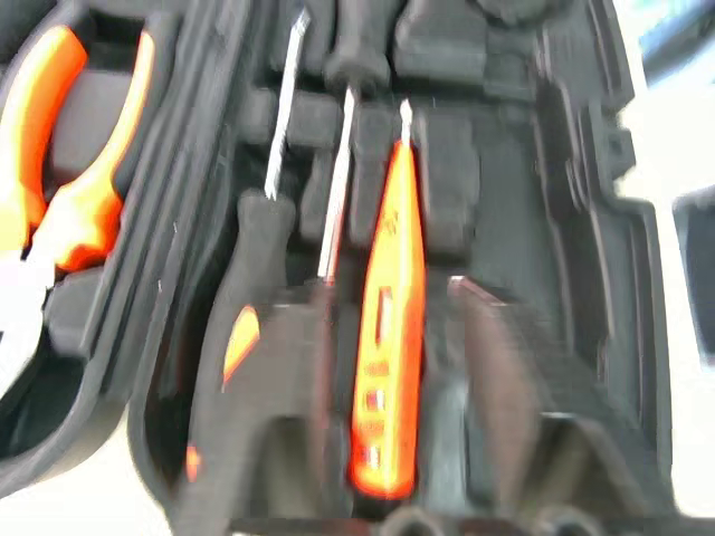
Give me the range from the camera to the spot at pixel column 293, row 240. Tell me briefly.
0.138 m or so.
Which one is less deep in the scene, the spot at pixel column 508, row 197 or the slim orange tester screwdriver at column 385, row 334? Tell me briefly.
the slim orange tester screwdriver at column 385, row 334
Estimate depth: the spot at pixel column 280, row 154. Tell me briefly.
0.148 m, roughly.
Distance of the spot at pixel column 385, row 324 from the lens? Tell me briefly.
0.124 m, roughly.
What's nearer the camera in this picture, the spot at pixel column 94, row 479 or the spot at pixel column 579, row 88? Answer in a sentence.
That's the spot at pixel column 94, row 479.
